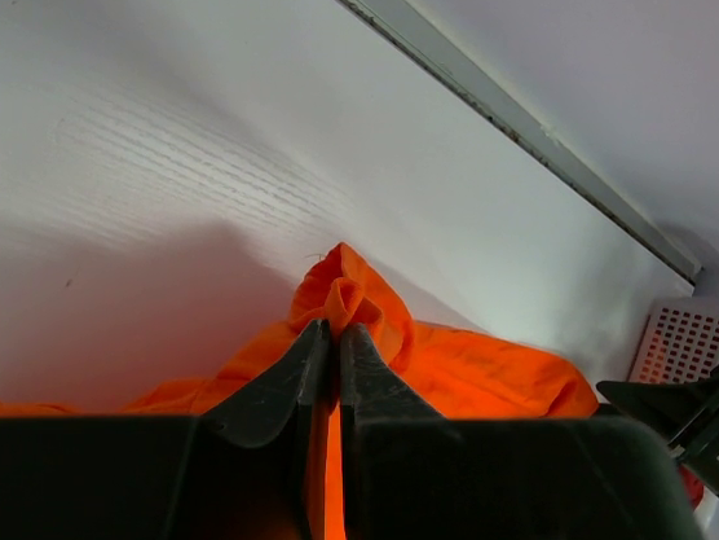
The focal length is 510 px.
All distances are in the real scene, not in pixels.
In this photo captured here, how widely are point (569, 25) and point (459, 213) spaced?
14.6cm

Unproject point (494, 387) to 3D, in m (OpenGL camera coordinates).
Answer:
(0.121, -0.106, -0.454)

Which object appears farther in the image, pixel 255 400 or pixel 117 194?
pixel 117 194

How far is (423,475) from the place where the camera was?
0.03 meters

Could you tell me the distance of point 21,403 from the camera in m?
0.23

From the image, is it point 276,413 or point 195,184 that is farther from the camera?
point 195,184

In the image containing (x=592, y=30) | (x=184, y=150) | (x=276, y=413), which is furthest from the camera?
(x=592, y=30)

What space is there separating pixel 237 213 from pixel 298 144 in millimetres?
55

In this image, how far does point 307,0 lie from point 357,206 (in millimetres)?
123

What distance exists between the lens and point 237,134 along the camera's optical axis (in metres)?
0.27

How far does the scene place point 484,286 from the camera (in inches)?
17.22

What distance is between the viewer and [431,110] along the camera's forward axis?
355 millimetres

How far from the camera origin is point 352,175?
1.065 ft

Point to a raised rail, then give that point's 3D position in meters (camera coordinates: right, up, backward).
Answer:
[497,100], at (0.113, 0.139, -0.416)

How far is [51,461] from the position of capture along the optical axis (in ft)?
0.10

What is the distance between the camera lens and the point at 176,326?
27.2 cm

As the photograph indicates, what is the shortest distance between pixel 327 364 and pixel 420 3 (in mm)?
296

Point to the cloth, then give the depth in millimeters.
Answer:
(353, 295), 148 millimeters

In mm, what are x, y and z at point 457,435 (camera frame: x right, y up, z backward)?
(6, -11, -33)
